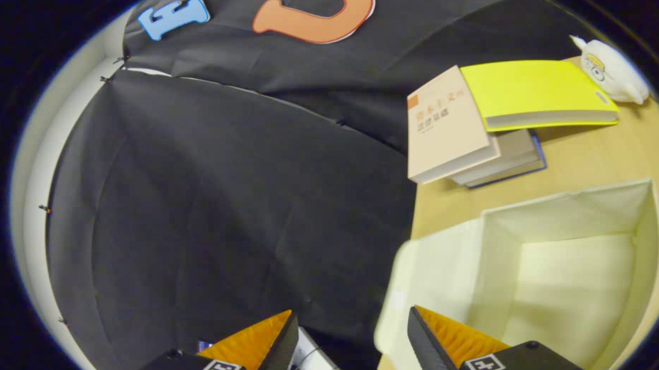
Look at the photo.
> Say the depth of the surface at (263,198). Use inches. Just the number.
26.2
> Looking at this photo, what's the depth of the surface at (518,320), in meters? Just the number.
0.164
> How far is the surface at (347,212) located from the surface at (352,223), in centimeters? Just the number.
4.7
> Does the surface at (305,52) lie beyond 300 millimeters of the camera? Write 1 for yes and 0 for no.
1
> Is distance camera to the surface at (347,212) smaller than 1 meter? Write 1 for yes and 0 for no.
1
